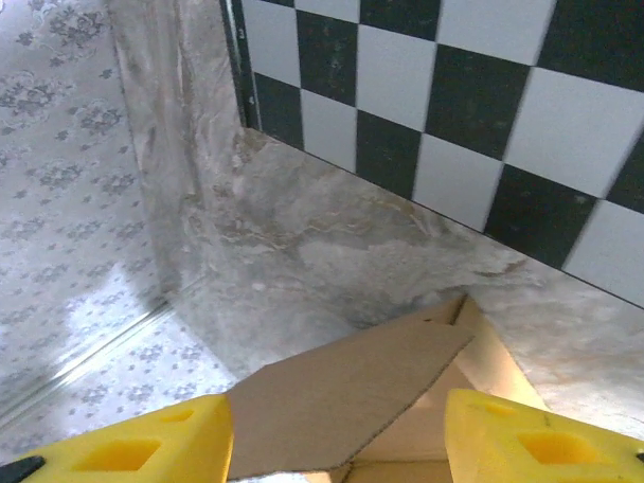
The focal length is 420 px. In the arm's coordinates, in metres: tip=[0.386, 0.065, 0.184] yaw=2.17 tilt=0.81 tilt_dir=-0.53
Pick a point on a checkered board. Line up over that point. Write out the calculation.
Checkered board: pixel (513, 115)
Spot straight below the gripper: (562, 176)
Offset right in the picture: about -0.025 m
Offset up in the picture: about 0.018 m
Picture right, in the arm's axes = (cos(yaw), sin(yaw)) = (cos(2.17), sin(2.17)) = (-0.564, 0.826)
Picture up, in the arm's axes = (-sin(yaw), cos(yaw)) = (-0.826, -0.564)
Move = offset right * picture right + offset up * picture up = -0.025 * (-0.564, 0.826) + 0.018 * (-0.826, -0.564) = (-0.001, -0.031) m
Target = tip + move = (0.386, 0.065) + (-0.001, -0.031) = (0.385, 0.034) m
Distance to move = sqrt((-0.001)^2 + (-0.031)^2) = 0.031 m
Lined up before moving (within 0.02 m)? 0.031 >= 0.02, so no
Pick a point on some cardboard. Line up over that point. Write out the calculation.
Cardboard: pixel (347, 413)
Spot straight below the gripper: (562, 176)
Offset right in the picture: about -0.020 m
Offset up in the picture: about -0.070 m
Picture right, in the arm's axes = (cos(yaw), sin(yaw)) = (cos(2.17), sin(2.17)) = (-0.564, 0.826)
Picture up, in the arm's axes = (-sin(yaw), cos(yaw)) = (-0.826, -0.564)
Move = offset right * picture right + offset up * picture up = -0.020 * (-0.564, 0.826) + (-0.070) * (-0.826, -0.564) = (0.069, 0.023) m
Target = tip + move = (0.386, 0.065) + (0.069, 0.023) = (0.455, 0.088) m
Distance to move = sqrt(0.069^2 + 0.023^2) = 0.073 m
Lined up before moving (within 0.02 m)? 0.073 >= 0.02, so no
